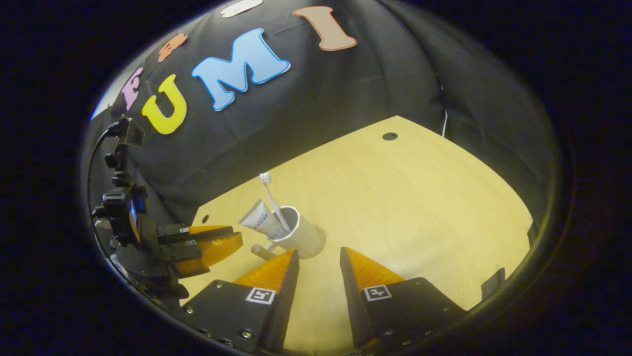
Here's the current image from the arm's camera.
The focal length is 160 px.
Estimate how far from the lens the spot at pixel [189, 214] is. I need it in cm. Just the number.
71.8

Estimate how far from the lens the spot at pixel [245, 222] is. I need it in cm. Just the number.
18.9

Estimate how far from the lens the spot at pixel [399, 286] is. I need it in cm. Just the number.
6.5

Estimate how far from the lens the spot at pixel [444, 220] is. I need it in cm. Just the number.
22.9

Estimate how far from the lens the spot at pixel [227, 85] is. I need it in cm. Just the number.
42.3

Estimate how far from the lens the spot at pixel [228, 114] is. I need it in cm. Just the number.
50.9

